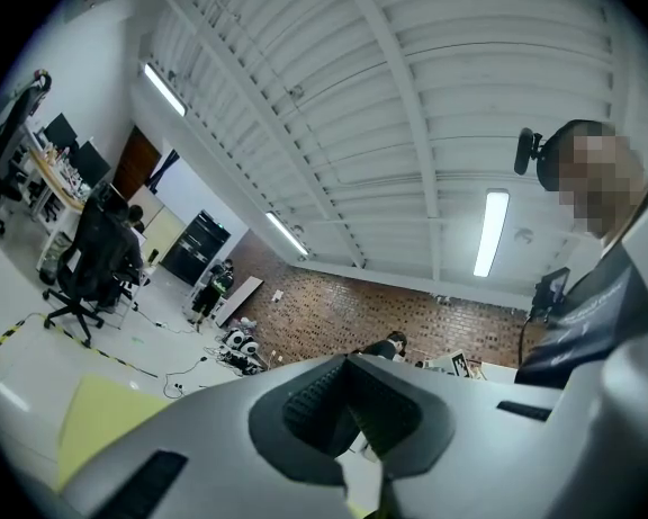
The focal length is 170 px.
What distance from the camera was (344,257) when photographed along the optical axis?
3.746m

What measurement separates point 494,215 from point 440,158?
28.41 inches

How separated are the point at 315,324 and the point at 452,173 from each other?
3150 mm

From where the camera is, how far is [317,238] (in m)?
3.635

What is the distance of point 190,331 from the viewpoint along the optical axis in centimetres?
258.4

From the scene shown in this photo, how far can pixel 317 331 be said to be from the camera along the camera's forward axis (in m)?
3.040

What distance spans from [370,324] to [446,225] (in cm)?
186.6

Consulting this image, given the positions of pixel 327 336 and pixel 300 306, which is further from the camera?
pixel 300 306

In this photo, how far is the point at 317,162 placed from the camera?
2071mm

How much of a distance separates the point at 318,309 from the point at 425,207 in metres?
2.622

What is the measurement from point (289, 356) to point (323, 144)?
3.475 metres

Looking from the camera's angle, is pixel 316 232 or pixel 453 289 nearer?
pixel 453 289

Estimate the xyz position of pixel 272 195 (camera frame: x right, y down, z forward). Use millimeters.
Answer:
(-984, -1225, 3138)

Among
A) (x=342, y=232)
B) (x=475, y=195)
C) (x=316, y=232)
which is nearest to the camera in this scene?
(x=475, y=195)

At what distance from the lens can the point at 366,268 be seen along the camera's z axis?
342.0 cm

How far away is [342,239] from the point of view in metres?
2.924

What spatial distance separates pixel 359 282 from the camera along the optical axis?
3.263 m

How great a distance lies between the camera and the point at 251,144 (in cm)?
228.3

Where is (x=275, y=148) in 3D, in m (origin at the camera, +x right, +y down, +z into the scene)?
(-0.708, -1.566, 2.165)

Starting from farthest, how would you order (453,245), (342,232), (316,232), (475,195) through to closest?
(316,232) → (342,232) → (453,245) → (475,195)

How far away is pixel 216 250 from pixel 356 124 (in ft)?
25.879

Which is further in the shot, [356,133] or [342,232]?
[342,232]

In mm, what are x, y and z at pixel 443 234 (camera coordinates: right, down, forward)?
(1555, -346, 1913)
